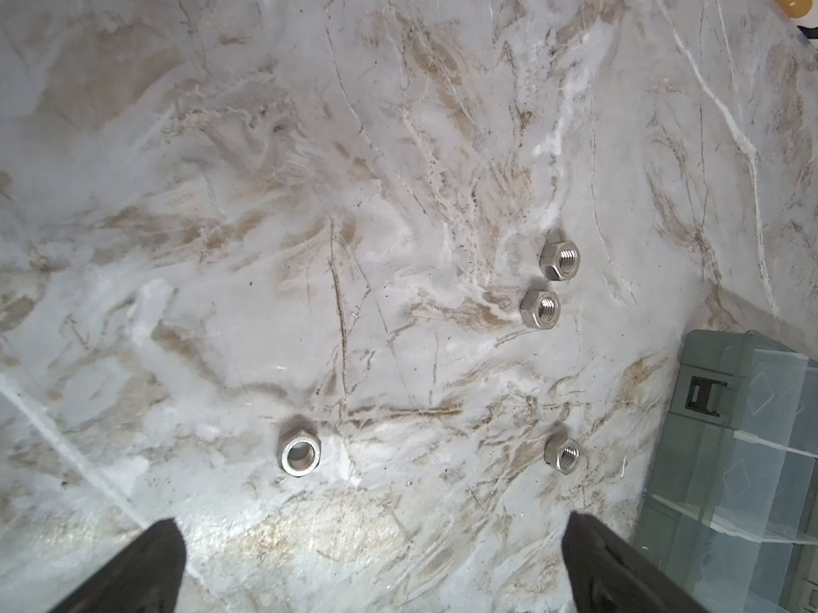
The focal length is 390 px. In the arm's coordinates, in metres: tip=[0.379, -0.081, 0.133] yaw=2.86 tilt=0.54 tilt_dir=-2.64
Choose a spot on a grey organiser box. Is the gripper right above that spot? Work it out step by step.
Grey organiser box: pixel (760, 435)
Where the gripper would land: (280, 404)
Gap right in the picture ≈ 0.391 m
Gap up in the picture ≈ -0.059 m
Picture right, in the arm's axes = (cos(yaw), sin(yaw)) = (cos(2.86), sin(2.86)) = (-0.961, 0.278)
Picture up, in the arm's axes = (-sin(yaw), cos(yaw)) = (-0.278, -0.961)
Move = gap right · picture right + gap up · picture up = 0.391 · (-0.961, 0.278) + (-0.059) · (-0.278, -0.961) = (-0.359, 0.165) m
New position = tip + move = (0.379, -0.081) + (-0.359, 0.165) = (0.020, 0.084) m
Length of the move = √((-0.359)² + 0.165²) = 0.395 m
Lined up (within 0.02 m)? 0.395 ≥ 0.02, so no
